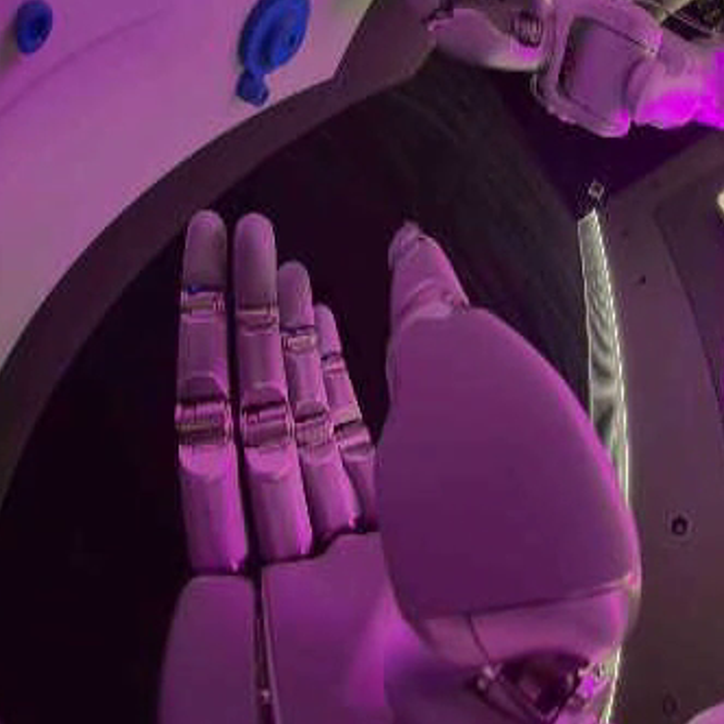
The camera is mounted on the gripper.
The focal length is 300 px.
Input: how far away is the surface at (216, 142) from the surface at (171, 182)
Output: 5.4 centimeters
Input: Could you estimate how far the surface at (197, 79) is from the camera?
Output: 14.6 centimeters
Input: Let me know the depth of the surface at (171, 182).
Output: 20.7 centimeters
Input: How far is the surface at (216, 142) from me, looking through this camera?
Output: 23.0 centimeters
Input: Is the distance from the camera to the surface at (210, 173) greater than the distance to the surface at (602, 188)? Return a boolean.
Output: False
